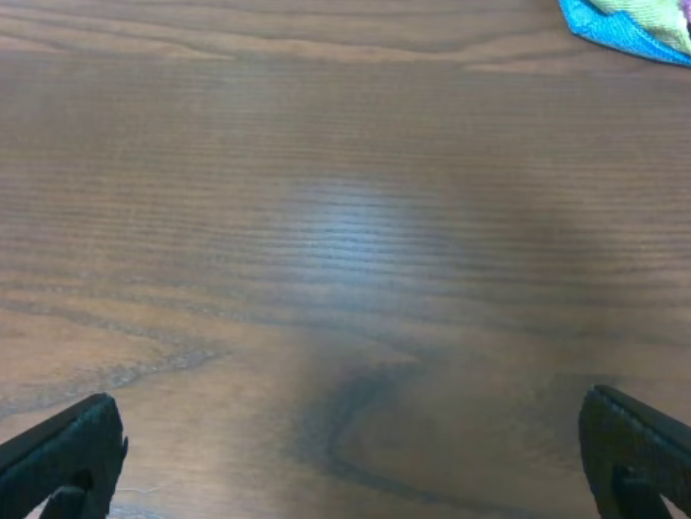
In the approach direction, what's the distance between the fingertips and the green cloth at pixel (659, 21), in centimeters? Approx. 22.2 cm.
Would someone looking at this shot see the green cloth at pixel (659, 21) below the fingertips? No.
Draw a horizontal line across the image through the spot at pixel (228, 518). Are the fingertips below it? No.
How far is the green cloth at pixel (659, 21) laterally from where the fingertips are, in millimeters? 178 mm right.
